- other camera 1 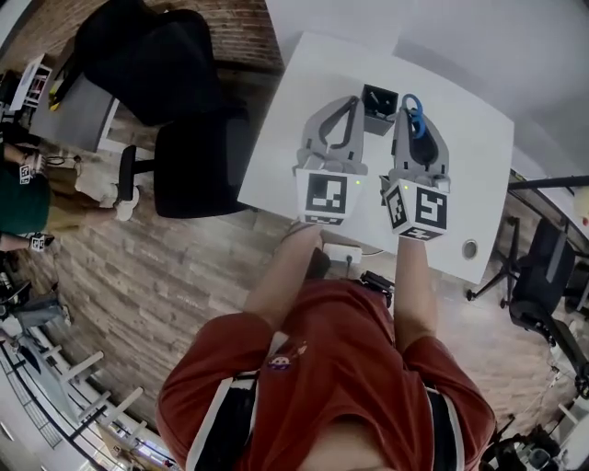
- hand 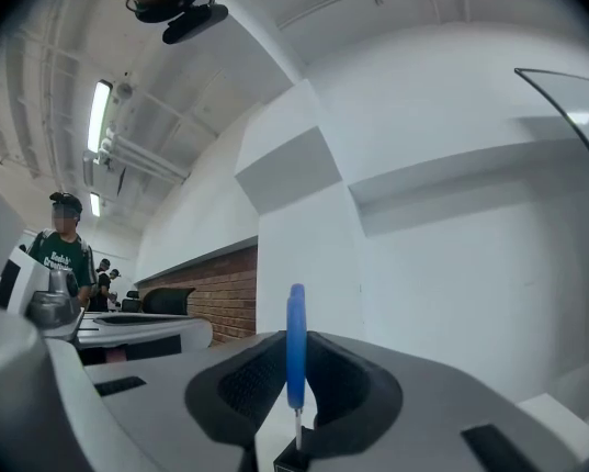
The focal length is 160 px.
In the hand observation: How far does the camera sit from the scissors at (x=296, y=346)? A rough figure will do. 8 cm.
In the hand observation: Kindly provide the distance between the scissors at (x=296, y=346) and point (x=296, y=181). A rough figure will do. 58 cm.
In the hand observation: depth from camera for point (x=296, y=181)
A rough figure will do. 61 cm.
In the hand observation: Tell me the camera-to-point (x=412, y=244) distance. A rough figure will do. 51 cm.
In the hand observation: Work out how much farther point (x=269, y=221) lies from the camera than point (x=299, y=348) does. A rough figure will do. 61 cm.
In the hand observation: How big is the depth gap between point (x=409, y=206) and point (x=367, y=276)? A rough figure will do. 9 cm.
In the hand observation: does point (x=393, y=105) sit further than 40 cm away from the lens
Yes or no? Yes.
